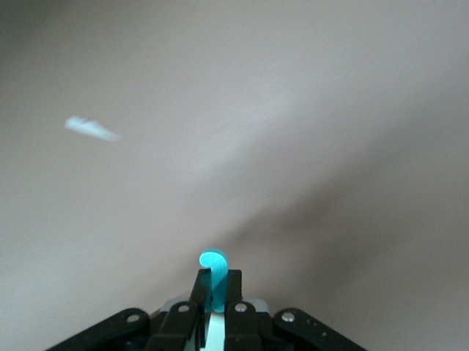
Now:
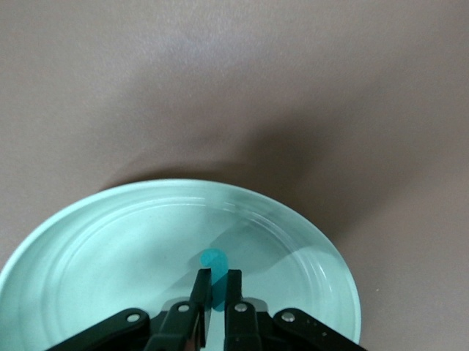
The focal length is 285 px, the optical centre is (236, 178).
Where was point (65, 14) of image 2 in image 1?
[158, 228]
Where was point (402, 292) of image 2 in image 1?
out of view
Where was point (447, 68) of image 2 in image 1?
[354, 267]
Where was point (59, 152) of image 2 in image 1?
[144, 287]
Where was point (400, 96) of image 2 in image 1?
[327, 279]
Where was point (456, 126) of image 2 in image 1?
[364, 299]
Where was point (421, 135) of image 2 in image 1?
[342, 302]
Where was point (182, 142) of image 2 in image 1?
hidden
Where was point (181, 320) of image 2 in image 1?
on the gripper
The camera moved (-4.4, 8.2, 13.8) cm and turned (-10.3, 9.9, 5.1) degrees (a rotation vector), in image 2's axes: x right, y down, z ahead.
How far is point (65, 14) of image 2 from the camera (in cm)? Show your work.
Same point in image 1: (158, 228)
Lens distortion: small
With the camera's turn undone = (158, 228) rotated by (10.3, -9.9, -5.1) degrees = (107, 187)
Shift in y = 187 - 14 = 173 px
Pixels from centre = 187 - 178 = 9 px
Depth = (focal length * move down - pixels from centre * move ahead) / shift = (285 * 8.2 - 9 * 13.8) / 173 = (2337 - 124.2) / 173 = 2212.8 / 173 = 12.8 cm
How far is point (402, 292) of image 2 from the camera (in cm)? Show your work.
Same point in image 1: out of view, so can't triangulate
Estimated depth: about 18.6 cm
